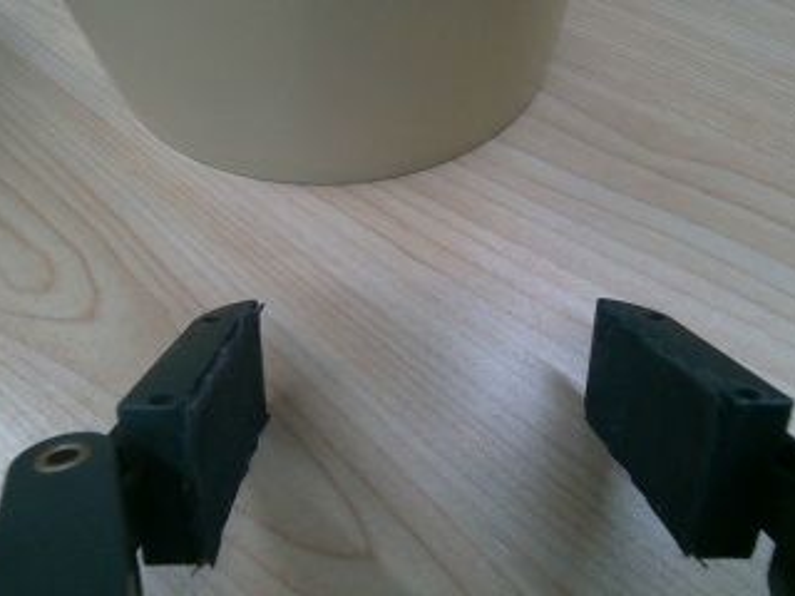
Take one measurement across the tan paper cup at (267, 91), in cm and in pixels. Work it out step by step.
Actual size: about 10.8 cm
Opposite edges: (120, 91), (535, 91)
Apparent size = 535 - 120 = 415 px
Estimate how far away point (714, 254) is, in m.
0.12
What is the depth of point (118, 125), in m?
0.15
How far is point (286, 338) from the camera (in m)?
0.11
